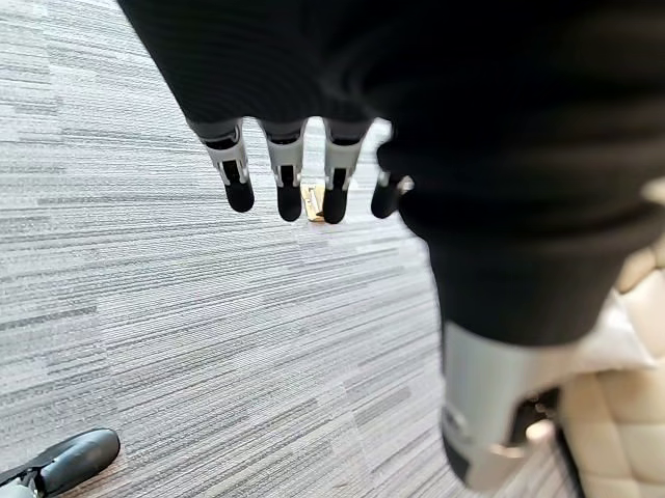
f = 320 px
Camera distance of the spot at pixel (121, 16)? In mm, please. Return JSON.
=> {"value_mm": 657}
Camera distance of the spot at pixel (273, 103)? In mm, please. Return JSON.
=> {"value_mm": 77}
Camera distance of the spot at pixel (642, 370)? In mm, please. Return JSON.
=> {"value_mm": 1002}
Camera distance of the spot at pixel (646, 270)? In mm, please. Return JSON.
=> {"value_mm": 1183}
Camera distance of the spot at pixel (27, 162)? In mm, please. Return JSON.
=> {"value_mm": 522}
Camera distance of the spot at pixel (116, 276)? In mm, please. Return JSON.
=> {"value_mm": 549}
